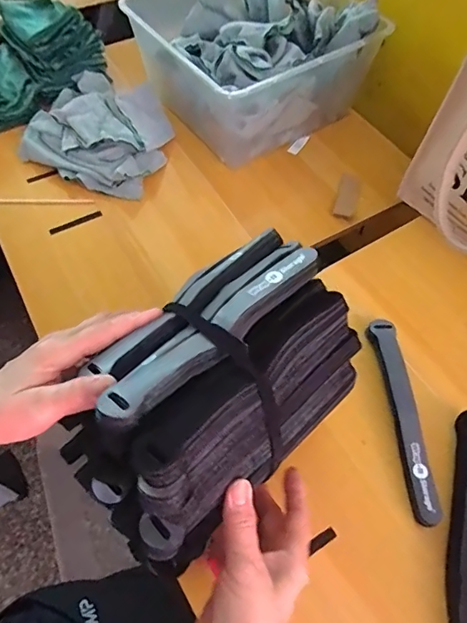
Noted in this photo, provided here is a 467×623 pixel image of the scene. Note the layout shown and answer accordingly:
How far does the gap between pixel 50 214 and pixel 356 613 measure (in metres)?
0.599

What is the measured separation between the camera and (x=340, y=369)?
35.8cm

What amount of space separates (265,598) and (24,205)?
0.600 metres

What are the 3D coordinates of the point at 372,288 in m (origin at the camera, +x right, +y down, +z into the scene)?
(0.164, -0.027, 0.538)

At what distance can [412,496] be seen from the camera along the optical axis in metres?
0.403

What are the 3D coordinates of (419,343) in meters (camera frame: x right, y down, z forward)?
(0.206, 0.035, 0.505)

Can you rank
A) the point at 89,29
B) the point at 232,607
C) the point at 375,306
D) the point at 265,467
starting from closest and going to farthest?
1. the point at 232,607
2. the point at 265,467
3. the point at 375,306
4. the point at 89,29

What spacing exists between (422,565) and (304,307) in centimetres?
23.8

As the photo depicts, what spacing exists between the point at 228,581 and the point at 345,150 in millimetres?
692

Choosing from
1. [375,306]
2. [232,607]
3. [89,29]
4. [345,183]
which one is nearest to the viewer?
[232,607]

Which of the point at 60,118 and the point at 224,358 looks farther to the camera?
the point at 60,118

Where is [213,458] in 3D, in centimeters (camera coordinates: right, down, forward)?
(-1.3, 9.3, 28.8)

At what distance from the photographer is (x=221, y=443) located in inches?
11.46

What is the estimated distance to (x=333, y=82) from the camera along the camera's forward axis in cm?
65.9

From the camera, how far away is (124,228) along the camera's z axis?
2.214 ft

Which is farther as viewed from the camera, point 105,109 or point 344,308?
point 105,109

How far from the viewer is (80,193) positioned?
0.679m

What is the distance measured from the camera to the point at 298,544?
322 millimetres

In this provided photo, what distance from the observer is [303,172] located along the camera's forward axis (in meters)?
0.799

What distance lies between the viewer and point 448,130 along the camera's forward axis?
505 mm

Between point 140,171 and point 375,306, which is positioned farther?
point 140,171

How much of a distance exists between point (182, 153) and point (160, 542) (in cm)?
61.7

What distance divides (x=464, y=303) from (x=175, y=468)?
0.425 meters
